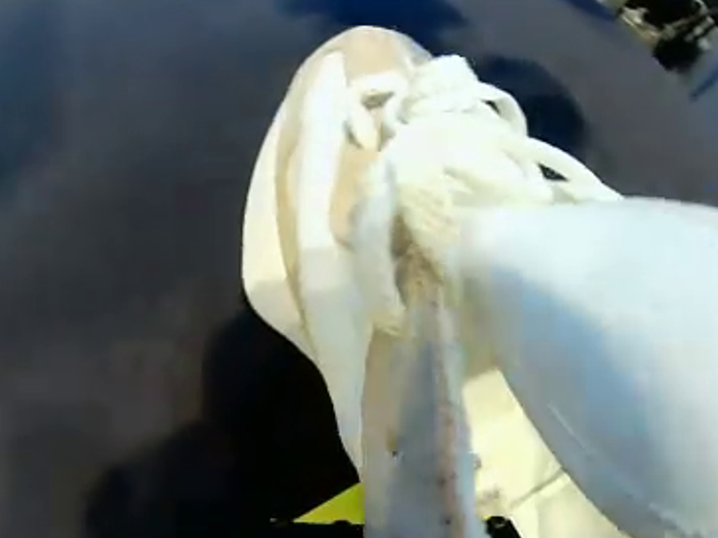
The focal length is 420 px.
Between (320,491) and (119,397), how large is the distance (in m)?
0.102

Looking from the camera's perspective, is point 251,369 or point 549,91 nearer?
point 251,369

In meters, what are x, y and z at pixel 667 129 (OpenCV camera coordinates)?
(0.256, -0.129, 0.269)

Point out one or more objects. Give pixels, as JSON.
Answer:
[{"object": "laces", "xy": [427, 113]}, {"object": "padded tongue", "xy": [693, 371]}]

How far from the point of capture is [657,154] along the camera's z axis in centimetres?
25.5

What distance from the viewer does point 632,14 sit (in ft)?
5.683

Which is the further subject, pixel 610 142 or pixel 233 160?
pixel 610 142

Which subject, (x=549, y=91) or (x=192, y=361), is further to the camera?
(x=549, y=91)

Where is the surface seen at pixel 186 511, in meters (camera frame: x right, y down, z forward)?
(-0.079, 0.104, 0.150)

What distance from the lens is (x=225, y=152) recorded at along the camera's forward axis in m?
0.210

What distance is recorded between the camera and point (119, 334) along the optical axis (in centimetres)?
17.4

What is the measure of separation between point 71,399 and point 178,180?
123 mm

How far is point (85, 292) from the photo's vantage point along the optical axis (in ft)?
0.584

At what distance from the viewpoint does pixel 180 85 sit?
22.5cm

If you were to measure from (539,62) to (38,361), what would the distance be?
1.225ft

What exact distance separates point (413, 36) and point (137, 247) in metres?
0.220

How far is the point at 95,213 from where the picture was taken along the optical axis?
0.631 ft

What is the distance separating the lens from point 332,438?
169 millimetres
